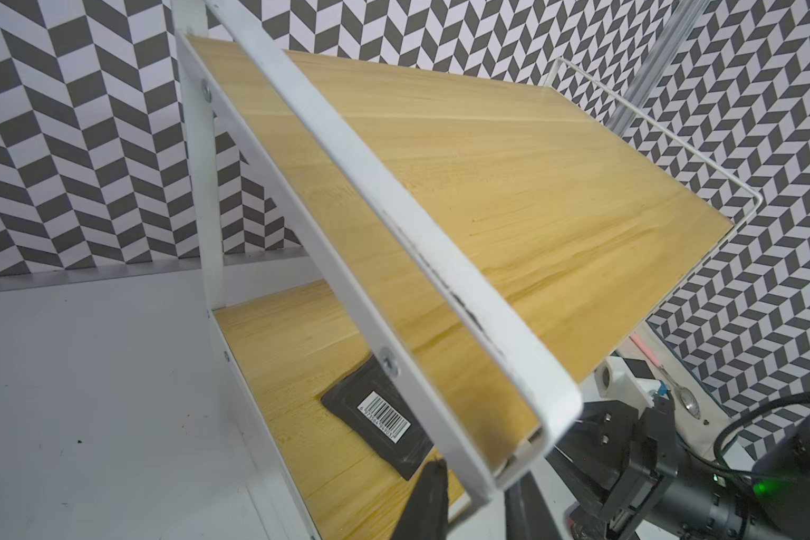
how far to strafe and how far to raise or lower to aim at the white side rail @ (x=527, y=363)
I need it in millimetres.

16 mm to the right; 37 mm up

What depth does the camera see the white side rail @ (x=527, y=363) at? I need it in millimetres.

74 mm

